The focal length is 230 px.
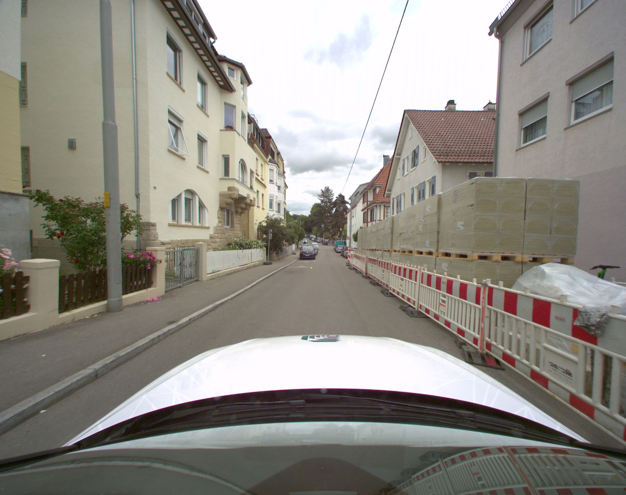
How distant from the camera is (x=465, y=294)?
3.68 metres

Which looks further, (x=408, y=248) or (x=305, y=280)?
(x=305, y=280)

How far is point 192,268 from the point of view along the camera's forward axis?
8948mm

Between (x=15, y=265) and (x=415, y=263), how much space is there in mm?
7615

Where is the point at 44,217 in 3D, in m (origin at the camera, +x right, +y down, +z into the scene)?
(-6.69, -0.69, 5.75)

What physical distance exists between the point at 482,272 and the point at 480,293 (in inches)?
29.1

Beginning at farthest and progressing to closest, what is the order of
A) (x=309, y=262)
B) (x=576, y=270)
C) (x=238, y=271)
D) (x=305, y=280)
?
(x=309, y=262) > (x=238, y=271) > (x=305, y=280) > (x=576, y=270)

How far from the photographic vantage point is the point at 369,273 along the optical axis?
11.4 meters

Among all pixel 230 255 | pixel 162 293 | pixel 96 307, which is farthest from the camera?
pixel 230 255

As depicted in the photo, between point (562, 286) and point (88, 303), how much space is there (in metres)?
7.90

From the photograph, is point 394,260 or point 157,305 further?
point 394,260

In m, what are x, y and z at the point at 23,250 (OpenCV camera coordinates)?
(-6.46, 0.10, 5.14)

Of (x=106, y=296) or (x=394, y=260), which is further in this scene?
(x=394, y=260)

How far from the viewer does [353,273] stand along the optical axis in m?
13.4

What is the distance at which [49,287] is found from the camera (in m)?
3.93

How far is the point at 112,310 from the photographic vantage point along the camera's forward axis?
4.95m

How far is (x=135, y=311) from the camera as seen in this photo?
4.99 m

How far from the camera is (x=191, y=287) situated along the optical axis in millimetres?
7889

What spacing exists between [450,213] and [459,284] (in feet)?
4.59

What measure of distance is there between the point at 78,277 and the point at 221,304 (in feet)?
9.20

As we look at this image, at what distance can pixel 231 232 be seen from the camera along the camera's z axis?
55.4ft

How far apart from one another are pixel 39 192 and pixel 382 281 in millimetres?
10128

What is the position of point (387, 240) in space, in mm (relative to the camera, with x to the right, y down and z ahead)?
(2749, -219, 9250)
